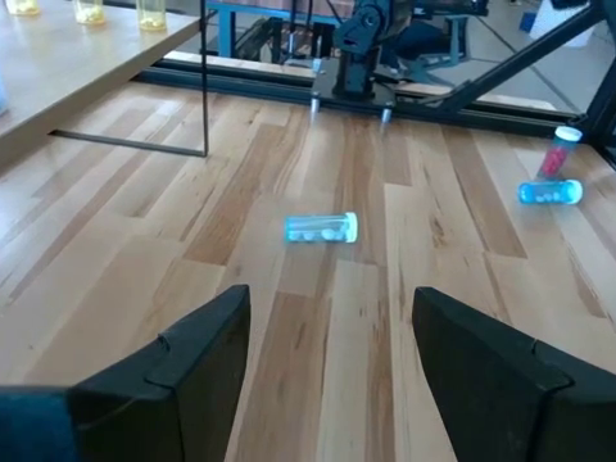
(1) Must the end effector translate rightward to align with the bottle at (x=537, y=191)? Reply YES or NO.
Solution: YES.
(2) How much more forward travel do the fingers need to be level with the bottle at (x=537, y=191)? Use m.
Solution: 0.348 m.
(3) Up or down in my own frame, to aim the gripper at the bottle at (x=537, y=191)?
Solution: Down.
